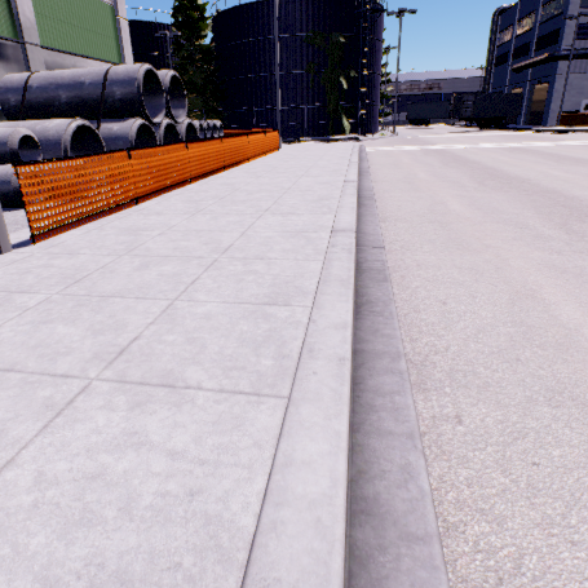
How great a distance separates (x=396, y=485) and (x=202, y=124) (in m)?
20.8

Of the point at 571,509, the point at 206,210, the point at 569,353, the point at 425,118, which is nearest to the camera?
the point at 571,509

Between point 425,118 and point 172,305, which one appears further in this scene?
point 425,118

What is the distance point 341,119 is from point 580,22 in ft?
82.9

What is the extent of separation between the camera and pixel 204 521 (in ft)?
5.44

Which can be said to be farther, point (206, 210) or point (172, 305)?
point (206, 210)

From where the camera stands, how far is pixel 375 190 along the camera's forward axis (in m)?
10.7

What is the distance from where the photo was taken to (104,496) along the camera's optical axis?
176 centimetres

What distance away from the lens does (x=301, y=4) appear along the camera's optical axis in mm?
36591

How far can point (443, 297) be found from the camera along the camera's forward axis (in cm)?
432

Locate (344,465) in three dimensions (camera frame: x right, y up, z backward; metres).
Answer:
(0.22, -0.77, -1.91)

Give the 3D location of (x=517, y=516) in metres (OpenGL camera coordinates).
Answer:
(1.02, -1.01, -2.02)

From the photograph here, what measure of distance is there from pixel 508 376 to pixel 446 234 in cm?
394

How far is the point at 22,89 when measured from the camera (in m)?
13.8

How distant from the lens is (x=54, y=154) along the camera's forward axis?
35.6 feet

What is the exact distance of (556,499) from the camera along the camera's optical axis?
2.11 meters

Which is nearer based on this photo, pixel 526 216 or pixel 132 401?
pixel 132 401

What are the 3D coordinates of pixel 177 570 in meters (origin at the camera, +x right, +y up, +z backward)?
(-0.42, -0.98, -1.48)

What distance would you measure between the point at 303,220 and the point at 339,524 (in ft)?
17.5

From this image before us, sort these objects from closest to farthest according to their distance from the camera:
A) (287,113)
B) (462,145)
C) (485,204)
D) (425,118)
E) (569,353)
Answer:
(569,353) < (485,204) < (462,145) < (287,113) < (425,118)

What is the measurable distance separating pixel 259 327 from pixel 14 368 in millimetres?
1695

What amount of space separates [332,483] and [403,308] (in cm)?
256

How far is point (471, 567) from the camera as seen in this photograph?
1.79 m
